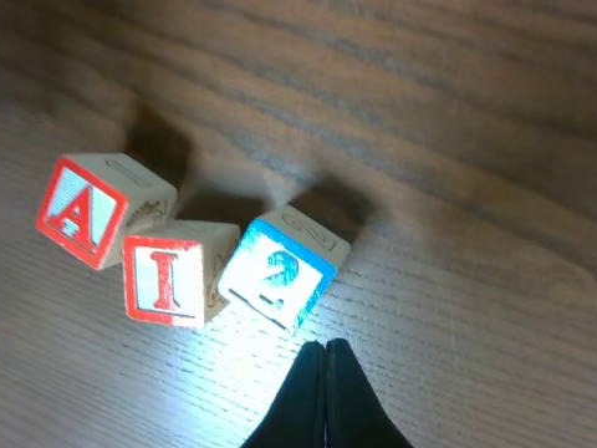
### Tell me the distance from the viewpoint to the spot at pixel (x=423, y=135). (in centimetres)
13.4 centimetres.

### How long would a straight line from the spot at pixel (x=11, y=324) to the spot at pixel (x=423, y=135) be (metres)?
0.206 metres.

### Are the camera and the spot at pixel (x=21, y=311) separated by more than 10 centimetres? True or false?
True.

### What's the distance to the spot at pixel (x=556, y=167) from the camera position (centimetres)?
12.5 centimetres.

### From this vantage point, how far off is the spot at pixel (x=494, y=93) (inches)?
5.0 inches.

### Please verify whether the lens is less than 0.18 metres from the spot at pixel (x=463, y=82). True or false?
True.

